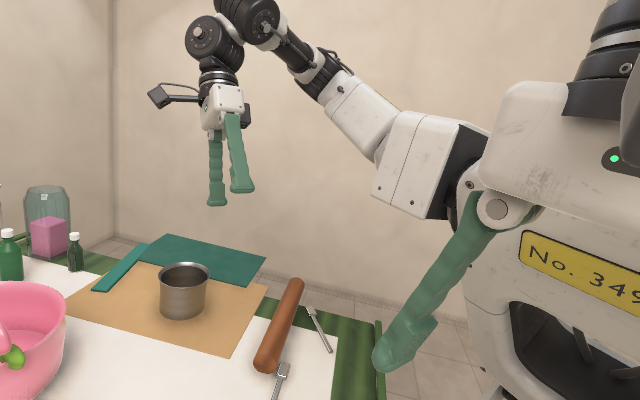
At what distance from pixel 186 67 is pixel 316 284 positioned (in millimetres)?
1756

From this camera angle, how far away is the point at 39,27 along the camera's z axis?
1.655m

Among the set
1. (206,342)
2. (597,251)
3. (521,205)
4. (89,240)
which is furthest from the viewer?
(89,240)

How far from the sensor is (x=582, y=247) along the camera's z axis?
331mm

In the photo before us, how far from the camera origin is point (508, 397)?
704 millimetres

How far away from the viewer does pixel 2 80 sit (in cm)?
154.3

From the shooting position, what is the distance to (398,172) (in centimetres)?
50.6

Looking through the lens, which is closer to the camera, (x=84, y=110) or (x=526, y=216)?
(x=526, y=216)

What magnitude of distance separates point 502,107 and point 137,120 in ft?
8.433

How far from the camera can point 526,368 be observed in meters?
0.570

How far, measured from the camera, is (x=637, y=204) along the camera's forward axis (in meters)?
0.098

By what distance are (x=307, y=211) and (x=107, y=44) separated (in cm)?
171.0

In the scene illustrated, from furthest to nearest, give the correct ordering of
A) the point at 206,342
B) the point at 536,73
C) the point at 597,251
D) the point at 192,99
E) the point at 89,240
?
the point at 89,240 → the point at 536,73 → the point at 206,342 → the point at 192,99 → the point at 597,251

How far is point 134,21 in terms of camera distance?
2066 millimetres

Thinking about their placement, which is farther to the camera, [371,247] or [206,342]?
[371,247]

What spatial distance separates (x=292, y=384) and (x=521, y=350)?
0.441 m

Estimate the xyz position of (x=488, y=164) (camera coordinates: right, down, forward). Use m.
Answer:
(0.070, -0.015, 0.132)

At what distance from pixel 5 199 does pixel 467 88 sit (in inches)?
103.22

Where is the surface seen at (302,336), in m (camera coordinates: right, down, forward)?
(-0.044, 0.345, 0.808)

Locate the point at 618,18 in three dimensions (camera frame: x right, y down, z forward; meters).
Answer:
(0.093, -0.056, 0.099)

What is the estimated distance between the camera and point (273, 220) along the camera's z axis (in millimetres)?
2310

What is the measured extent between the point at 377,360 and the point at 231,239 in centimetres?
232.5
